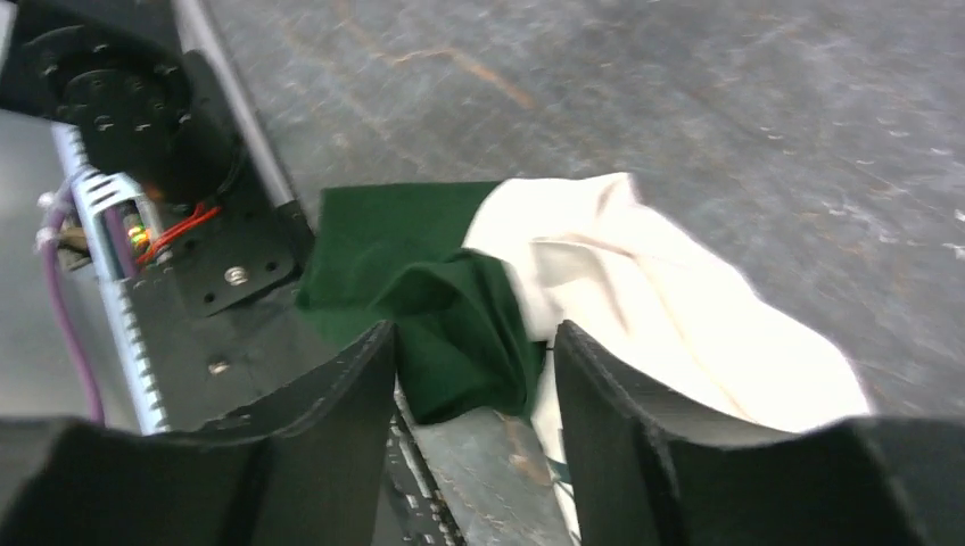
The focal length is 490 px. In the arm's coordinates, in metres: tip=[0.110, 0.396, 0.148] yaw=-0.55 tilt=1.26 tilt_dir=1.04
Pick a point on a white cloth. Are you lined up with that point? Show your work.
White cloth: at (608, 267)
Where the gripper would land if lowered vertically: (487, 391)
Error right in the image ~ 0.060 m
Error up in the image ~ 0.051 m
Image right, in the arm's axes = (cos(yaw), sin(yaw)) = (cos(-0.55), sin(-0.55)) = (0.853, -0.523)
Image up, in the arm's axes = (-sin(yaw), cos(yaw)) = (0.523, 0.853)
Move = error right * image right + error up * image up = 0.060 * (0.853, -0.523) + 0.051 * (0.523, 0.853) = (0.078, 0.012) m
Target = tip + move = (0.110, 0.396) + (0.078, 0.012) = (0.188, 0.408) m
Length of the move = sqrt(0.078**2 + 0.012**2) = 0.079 m
Lined up (within 0.02 m)? 0.079 >= 0.02, so no
